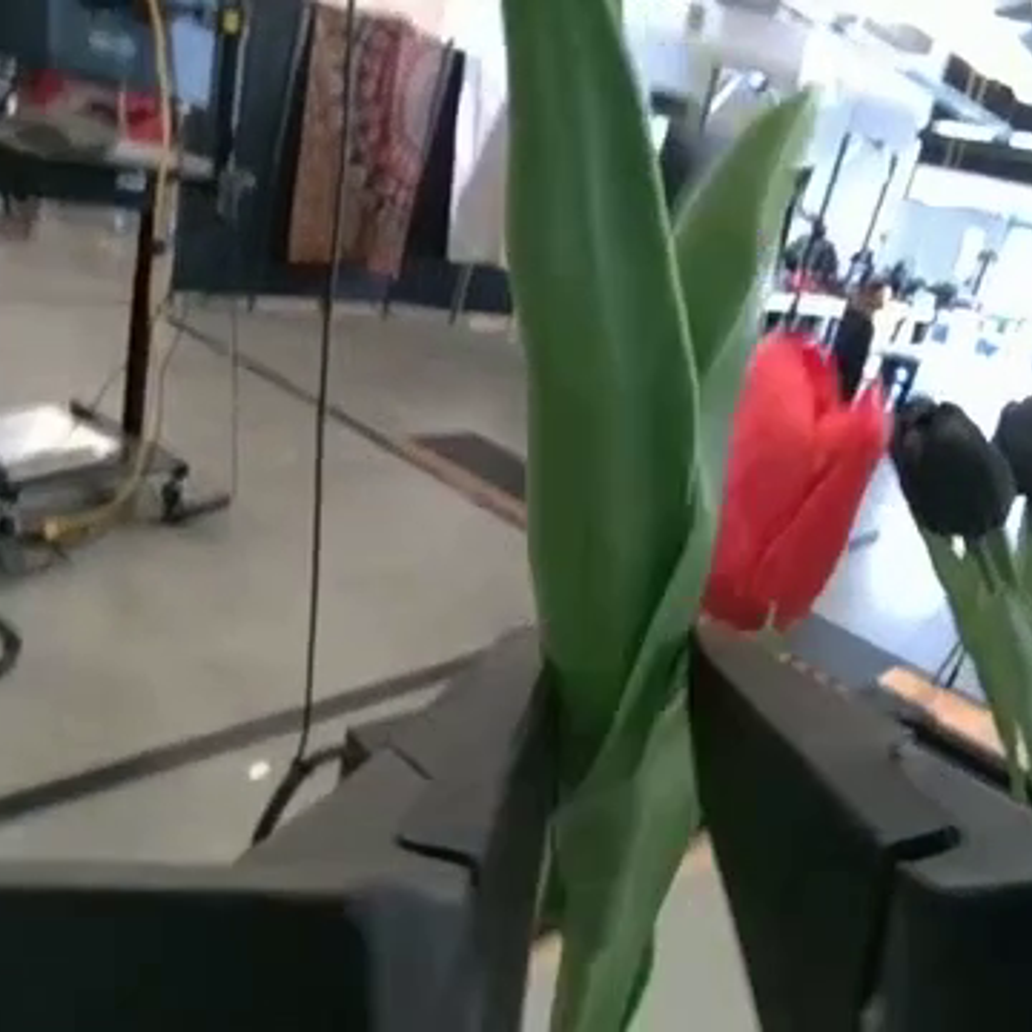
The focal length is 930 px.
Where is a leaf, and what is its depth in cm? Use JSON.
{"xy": [614, 391], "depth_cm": 8.8}
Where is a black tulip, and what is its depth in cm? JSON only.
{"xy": [944, 457], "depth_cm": 29.8}
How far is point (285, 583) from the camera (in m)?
2.467
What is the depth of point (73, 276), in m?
4.456
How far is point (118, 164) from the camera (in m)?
2.125
